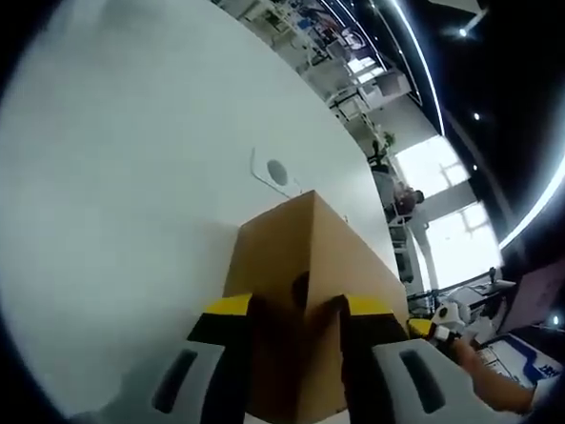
* **nearest pick (the spot at pixel (350, 241), the brown cardboard shoe box near (306, 249)):** The brown cardboard shoe box near (306, 249)
* **the spot at pixel (455, 198) range from camera:** 379.7 cm
* **3D distance between the brown cardboard shoe box near (306, 249) and the spot at pixel (177, 84):** 26.1 cm
* **depth of the spot at pixel (177, 84):** 20.3 cm
* **camera-nearest of the spot at pixel (404, 193) and the spot at pixel (415, 70):** The spot at pixel (404, 193)
* **distance from the spot at pixel (350, 241) to the spot at pixel (443, 314):** 34.2 cm
* **the spot at pixel (147, 71) depth (from camera):** 16.6 cm
* **the spot at pixel (443, 314) distance from viewpoint:** 27.1 cm
